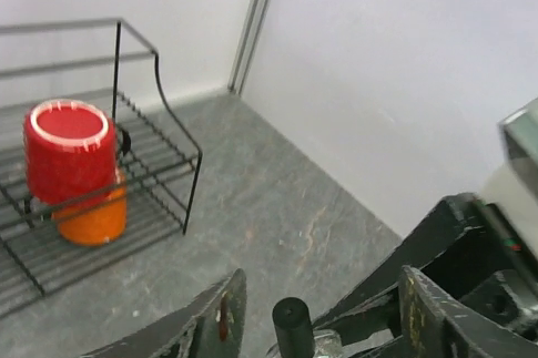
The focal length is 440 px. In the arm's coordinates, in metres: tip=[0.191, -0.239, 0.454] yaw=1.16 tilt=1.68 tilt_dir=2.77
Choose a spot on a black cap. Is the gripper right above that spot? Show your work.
Black cap: pixel (291, 312)
Going straight down, the gripper lands at: (296, 324)
Error right in the picture: about -0.003 m
Error up in the picture: about 0.004 m
Picture right, in the arm's axes = (cos(yaw), sin(yaw)) = (cos(1.16), sin(1.16)) = (0.399, 0.917)
Picture up, in the arm's axes = (-sin(yaw), cos(yaw)) = (-0.917, 0.399)
Move = error right * picture right + error up * picture up = -0.003 * (0.399, 0.917) + 0.004 * (-0.917, 0.399) = (-0.005, -0.001) m
New position = tip + move = (0.191, -0.239) + (-0.005, -0.001) = (0.186, -0.240) m
Distance to move = sqrt((-0.005)^2 + (-0.001)^2) = 0.005 m
Lined up (within 0.02 m)? 0.005 < 0.02, so yes
